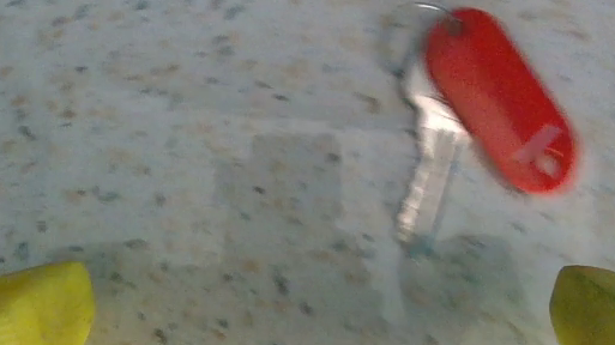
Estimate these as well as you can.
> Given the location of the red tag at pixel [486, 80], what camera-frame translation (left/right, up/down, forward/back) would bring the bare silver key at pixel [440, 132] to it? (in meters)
right by 0.010m, up by 0.012m, back by 0.002m
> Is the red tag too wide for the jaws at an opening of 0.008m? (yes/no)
yes
